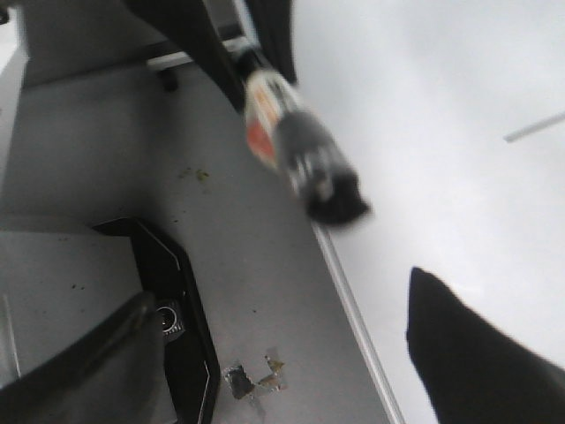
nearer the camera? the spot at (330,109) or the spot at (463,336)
spot at (463,336)

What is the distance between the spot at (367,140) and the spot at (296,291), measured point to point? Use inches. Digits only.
29.7

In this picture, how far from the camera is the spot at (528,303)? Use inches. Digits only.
12.1

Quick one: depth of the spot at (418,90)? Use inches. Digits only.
14.1

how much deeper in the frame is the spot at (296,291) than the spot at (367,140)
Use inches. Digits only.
27.5

